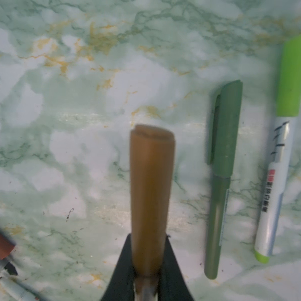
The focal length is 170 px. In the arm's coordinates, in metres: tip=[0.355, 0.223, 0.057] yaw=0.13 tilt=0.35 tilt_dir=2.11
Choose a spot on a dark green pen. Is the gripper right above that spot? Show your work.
Dark green pen: pixel (224, 169)
Where the gripper would land: (141, 241)
Error right in the image ≈ 0.052 m
Error up in the image ≈ 0.033 m
Image right, in the arm's axes = (cos(yaw), sin(yaw)) = (cos(0.13), sin(0.13)) = (0.992, 0.130)
Image up, in the arm's axes = (-sin(yaw), cos(yaw)) = (-0.130, 0.992)
Move = error right × image right + error up × image up = 0.052 × (0.992, 0.130) + 0.033 × (-0.130, 0.992) = (0.047, 0.039) m
Target = tip + move = (0.355, 0.223) + (0.047, 0.039) = (0.402, 0.262) m
Distance to move = √(0.047² + 0.039²) = 0.061 m
Lined up (within 0.02 m)? 0.061 ≥ 0.02, so no
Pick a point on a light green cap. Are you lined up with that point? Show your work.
Light green cap: pixel (293, 78)
Where the gripper would land: (141, 241)
Error right in the image ≈ 0.085 m
Error up in the image ≈ 0.087 m
Image right, in the arm's axes = (cos(yaw), sin(yaw)) = (cos(0.13), sin(0.13)) = (0.992, 0.130)
Image up, in the arm's axes = (-sin(yaw), cos(yaw)) = (-0.130, 0.992)
Move = error right × image right + error up × image up = 0.085 × (0.992, 0.130) + 0.087 × (-0.130, 0.992) = (0.073, 0.097) m
Target = tip + move = (0.355, 0.223) + (0.073, 0.097) = (0.428, 0.320) m
Distance to move = √(0.073² + 0.097²) = 0.121 m
Lined up (within 0.02 m)? 0.121 ≥ 0.02, so no
